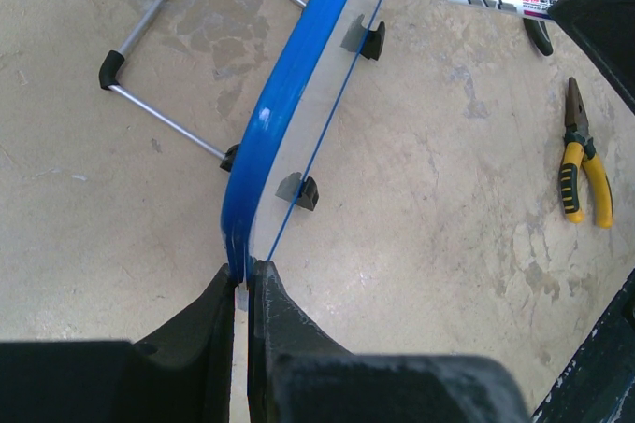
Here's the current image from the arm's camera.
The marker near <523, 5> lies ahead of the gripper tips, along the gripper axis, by 12 cm.
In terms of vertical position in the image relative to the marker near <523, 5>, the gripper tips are further down.
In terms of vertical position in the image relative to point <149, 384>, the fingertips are further up.
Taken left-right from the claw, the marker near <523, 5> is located 13 cm to the right.
